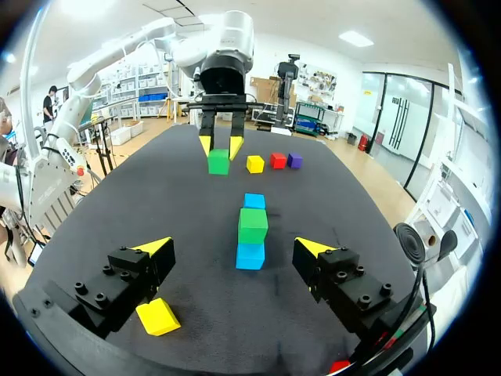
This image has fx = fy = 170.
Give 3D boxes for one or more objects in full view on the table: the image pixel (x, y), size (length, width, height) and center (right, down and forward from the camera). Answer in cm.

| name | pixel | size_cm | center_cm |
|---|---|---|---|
| blue cube | [249, 256] | [3.0, 2.0, 2.8] | [-0.1, 8.4, 18.6] |

